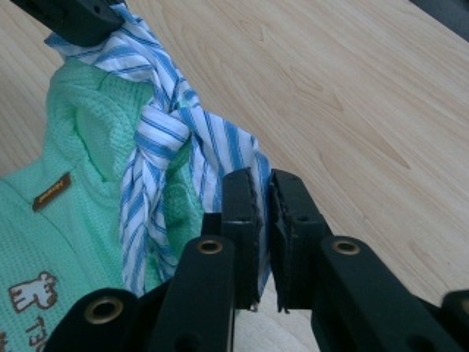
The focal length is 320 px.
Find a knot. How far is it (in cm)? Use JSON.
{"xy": [163, 134], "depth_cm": 10.0}
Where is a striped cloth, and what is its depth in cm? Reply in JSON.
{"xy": [131, 55], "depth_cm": 11.2}
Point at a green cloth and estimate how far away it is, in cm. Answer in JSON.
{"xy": [16, 260], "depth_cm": 18.8}
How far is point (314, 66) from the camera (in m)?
0.286
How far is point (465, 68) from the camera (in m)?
0.311
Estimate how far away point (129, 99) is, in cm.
12.9
